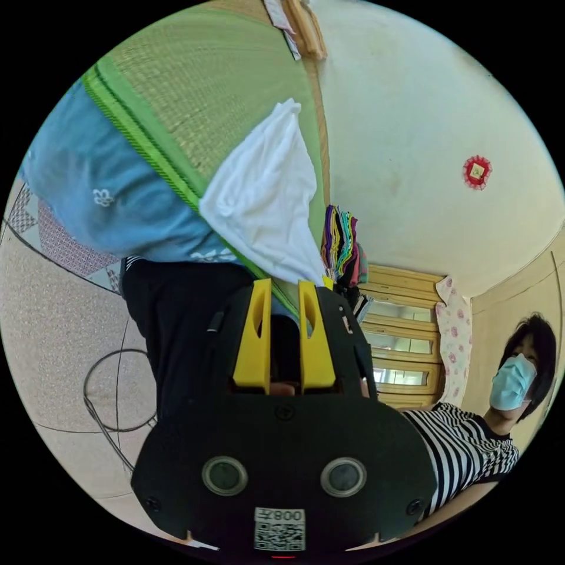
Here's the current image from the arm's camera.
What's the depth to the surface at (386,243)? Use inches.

Estimated at 73.9 in.

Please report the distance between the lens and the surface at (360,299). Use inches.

73.4 in.

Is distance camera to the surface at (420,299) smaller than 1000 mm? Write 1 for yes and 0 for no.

0

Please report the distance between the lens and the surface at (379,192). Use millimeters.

I'd say 1270 mm.

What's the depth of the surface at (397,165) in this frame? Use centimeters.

It's roughly 94.4 cm from the lens.

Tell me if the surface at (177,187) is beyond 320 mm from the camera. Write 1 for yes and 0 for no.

0

